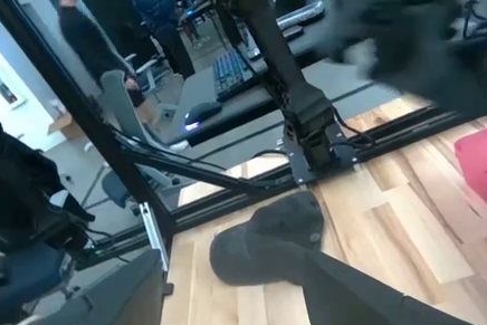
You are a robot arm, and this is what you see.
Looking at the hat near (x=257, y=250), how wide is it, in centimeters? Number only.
13.9
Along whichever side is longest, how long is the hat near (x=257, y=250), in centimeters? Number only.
19.8
